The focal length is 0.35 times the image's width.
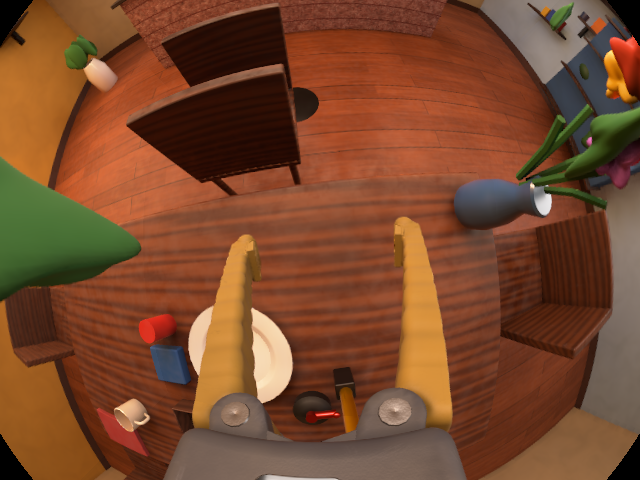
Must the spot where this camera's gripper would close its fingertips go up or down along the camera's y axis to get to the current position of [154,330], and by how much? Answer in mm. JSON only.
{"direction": "down", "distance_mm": 196}

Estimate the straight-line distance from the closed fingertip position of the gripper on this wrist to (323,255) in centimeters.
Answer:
25.2

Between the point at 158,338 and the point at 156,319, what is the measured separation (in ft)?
0.149

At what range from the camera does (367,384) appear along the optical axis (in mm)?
446

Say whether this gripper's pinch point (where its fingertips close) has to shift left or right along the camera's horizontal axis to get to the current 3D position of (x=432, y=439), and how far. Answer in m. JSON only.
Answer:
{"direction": "right", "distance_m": 0.018}

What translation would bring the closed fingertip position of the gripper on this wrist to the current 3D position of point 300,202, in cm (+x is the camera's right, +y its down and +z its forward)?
(-4.9, -8.8, 26.5)

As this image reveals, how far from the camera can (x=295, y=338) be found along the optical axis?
0.462m

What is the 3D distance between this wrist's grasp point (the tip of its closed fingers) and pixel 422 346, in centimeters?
17.0

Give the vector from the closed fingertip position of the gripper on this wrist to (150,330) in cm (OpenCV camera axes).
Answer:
(-38.4, 19.8, 14.1)

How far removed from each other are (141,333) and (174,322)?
9.7cm

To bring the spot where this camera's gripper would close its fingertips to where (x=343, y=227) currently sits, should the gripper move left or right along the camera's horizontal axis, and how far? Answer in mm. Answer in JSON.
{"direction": "right", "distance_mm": 46}

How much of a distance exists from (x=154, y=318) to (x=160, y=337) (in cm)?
4.7

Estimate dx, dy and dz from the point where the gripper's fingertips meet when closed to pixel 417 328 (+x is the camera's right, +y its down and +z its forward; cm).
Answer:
(3.4, 3.2, -15.2)

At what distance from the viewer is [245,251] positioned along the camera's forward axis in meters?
0.201

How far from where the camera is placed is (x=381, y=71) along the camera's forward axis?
4.725ft

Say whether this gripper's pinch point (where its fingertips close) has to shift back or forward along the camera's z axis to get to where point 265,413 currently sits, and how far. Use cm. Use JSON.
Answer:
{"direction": "back", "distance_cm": 18.3}

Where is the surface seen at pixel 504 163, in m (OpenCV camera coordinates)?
(1.519, -0.630, 1.341)

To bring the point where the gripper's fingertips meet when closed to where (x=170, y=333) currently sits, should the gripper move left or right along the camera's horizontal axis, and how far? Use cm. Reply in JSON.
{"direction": "left", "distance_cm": 37.4}

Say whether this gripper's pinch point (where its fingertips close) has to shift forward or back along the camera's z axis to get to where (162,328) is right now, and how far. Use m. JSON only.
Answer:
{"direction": "forward", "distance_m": 0.171}

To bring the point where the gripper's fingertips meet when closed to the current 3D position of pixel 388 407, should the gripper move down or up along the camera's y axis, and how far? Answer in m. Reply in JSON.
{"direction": "down", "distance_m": 0.041}
